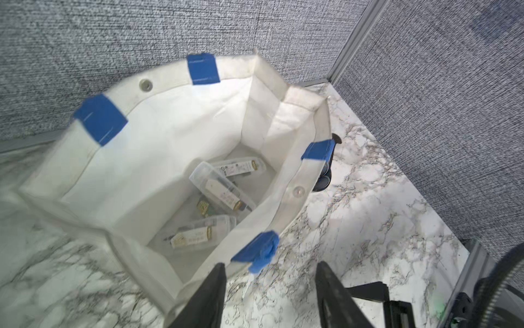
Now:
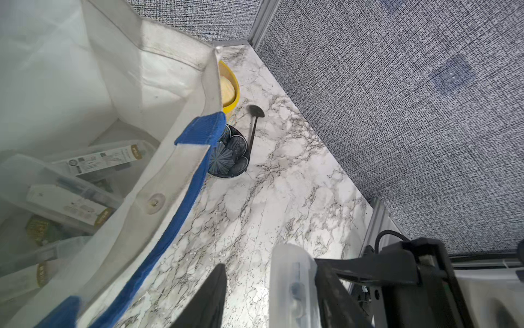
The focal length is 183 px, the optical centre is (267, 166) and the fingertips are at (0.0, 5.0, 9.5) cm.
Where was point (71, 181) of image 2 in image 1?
[224, 179]
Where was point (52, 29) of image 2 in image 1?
[237, 93]
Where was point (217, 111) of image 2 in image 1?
[327, 139]
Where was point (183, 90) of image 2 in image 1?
[296, 124]
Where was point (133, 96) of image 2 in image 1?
[262, 128]
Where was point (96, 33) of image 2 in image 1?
[254, 93]
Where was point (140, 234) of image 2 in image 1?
[291, 209]
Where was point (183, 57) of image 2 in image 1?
[304, 104]
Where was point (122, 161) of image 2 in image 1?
[246, 171]
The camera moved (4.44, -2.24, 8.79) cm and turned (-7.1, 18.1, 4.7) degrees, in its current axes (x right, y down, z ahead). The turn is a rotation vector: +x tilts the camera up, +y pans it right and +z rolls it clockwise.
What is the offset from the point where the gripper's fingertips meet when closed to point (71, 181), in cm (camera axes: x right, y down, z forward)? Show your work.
Match in image 1: (224, 179)
Lens distortion: small
With the camera's turn undone = (224, 179) rotated by (7.1, -18.1, -4.7) degrees = (156, 163)
Parallax in x = 156 - 71 = 85 px
Pixels from centre = 156 - 267 = -111 px
Depth = (focal length * move right - pixels from centre * move ahead) / parallax = (183 * 4.44 - (-111) * 8.79) / 85 = (812.52 - (-975.69)) / 85 = 1788.21 / 85 = 21.0 cm
Right of the camera ≈ -22.6 cm
Down from the camera ≈ 1.5 cm
From the fingertips = (right, down, depth) - fingertips = (-22.6, 1.5, 21.0) - (0.0, 5.0, 9.5) = (-22.6, -3.5, 11.5) cm
If I closed now, would that point be between the fingertips? no
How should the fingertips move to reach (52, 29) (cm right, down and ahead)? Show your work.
Match in image 1: (237, 93)
Lens distortion: small
With the camera's turn undone = (237, 93) rotated by (7.1, -18.1, -4.7) degrees = (159, 60)
Parallax in x = 159 - 52 = 107 px
Pixels from centre = 159 - 267 = -108 px
Depth = (focal length * move right - pixels from centre * move ahead) / parallax = (183 * 4.44 - (-108) * 8.79) / 107 = (812.52 - (-949.32)) / 107 = 1761.84 / 107 = 16.5 cm
Right of the camera ≈ -19.3 cm
Down from the camera ≈ -11.6 cm
From the fingertips = (right, down, depth) - fingertips = (-19.3, -11.6, 16.5) - (0.0, 5.0, 9.5) = (-19.3, -16.6, 7.0) cm
If I closed now, would that point be between the fingertips? no
